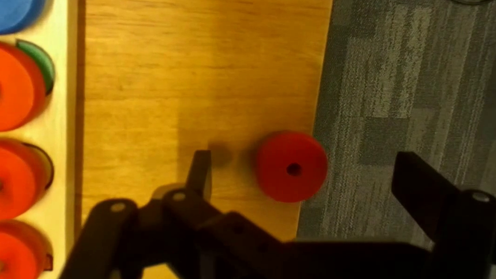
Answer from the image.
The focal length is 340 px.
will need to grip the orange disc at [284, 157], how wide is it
37 millimetres.
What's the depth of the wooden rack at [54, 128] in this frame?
152 millimetres.
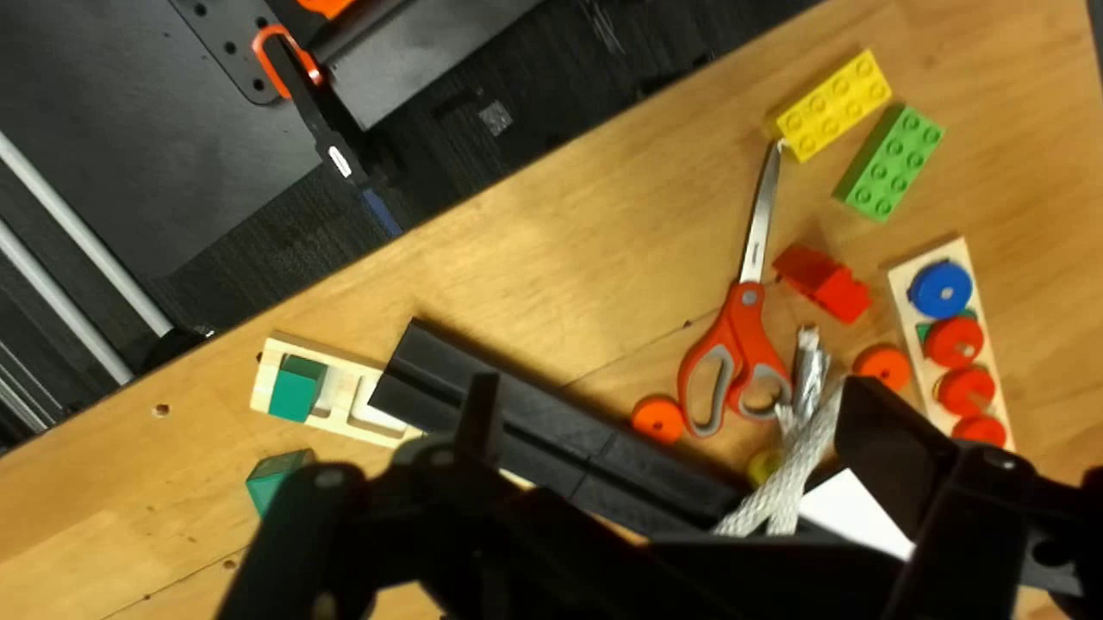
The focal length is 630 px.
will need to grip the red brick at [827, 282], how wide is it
27 millimetres.
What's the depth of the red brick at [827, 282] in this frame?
362 millimetres.
